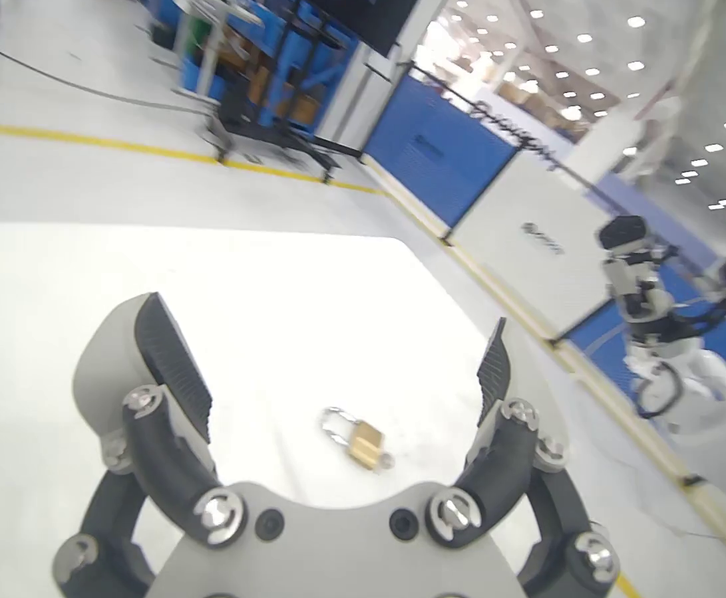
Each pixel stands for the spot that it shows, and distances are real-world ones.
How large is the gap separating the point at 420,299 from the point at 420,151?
3199 millimetres

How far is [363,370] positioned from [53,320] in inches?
13.18

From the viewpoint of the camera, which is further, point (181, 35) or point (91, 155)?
point (181, 35)

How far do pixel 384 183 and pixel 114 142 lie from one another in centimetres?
274.1

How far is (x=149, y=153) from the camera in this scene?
5.444 ft

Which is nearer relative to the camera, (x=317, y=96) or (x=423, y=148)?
(x=317, y=96)

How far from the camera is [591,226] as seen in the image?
2671 mm

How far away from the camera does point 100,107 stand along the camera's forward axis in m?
1.671

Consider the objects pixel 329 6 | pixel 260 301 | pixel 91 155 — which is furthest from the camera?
pixel 329 6

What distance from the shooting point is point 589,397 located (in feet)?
8.819

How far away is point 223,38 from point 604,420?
4.274 meters

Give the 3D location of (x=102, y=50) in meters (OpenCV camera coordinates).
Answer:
(-1.945, -1.878, 2.144)

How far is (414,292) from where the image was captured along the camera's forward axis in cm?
67.4

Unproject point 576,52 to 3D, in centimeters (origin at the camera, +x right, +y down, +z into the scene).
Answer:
(351.8, -405.2, 515.8)

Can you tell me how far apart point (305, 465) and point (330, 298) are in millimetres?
254

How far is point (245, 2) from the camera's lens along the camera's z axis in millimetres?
2324

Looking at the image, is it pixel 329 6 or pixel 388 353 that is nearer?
pixel 388 353

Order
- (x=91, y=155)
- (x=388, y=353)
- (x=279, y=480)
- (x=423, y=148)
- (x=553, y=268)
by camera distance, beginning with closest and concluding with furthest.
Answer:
(x=279, y=480), (x=388, y=353), (x=91, y=155), (x=553, y=268), (x=423, y=148)

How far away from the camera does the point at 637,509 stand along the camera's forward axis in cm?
197.0

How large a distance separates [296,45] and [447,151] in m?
1.678

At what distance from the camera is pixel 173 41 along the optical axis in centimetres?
293.3

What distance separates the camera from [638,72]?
4.806 metres

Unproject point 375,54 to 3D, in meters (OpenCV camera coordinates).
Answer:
(0.106, -2.012, 2.600)
